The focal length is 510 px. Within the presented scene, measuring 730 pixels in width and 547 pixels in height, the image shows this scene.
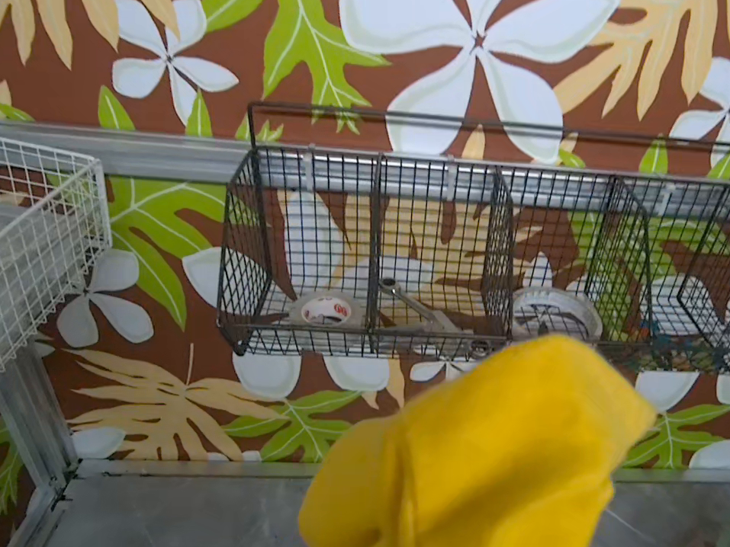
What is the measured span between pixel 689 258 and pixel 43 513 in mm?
804

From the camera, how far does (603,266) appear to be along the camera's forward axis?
0.53 m

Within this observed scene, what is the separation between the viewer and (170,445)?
2.340ft

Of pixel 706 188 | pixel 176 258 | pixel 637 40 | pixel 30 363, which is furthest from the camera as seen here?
pixel 30 363

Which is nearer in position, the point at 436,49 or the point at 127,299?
the point at 436,49

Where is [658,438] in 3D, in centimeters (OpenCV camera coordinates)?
(41.7, 21.9, 66.3)

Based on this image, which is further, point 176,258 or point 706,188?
point 176,258

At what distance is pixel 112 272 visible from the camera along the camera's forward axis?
0.58m

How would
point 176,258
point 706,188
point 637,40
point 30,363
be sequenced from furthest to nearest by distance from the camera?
point 30,363 > point 176,258 > point 706,188 > point 637,40

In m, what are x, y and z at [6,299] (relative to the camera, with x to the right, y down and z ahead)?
(-0.233, 0.018, 0.378)

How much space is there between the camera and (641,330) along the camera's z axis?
1.869 ft

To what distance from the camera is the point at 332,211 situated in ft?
1.72

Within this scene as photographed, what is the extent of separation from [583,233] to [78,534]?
0.64 metres

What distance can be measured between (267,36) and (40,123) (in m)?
0.22

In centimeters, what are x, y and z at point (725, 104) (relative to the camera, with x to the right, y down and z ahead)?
(33.7, -14.8, 44.4)

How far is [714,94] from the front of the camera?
440mm

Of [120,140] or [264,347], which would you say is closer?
[264,347]

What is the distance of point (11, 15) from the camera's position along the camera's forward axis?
1.525 ft

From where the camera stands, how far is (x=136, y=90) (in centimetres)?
48.5

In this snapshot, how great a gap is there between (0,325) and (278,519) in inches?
14.65

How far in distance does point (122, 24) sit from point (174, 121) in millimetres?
76

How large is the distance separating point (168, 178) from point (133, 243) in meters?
0.10

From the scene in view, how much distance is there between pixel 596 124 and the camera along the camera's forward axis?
0.46m
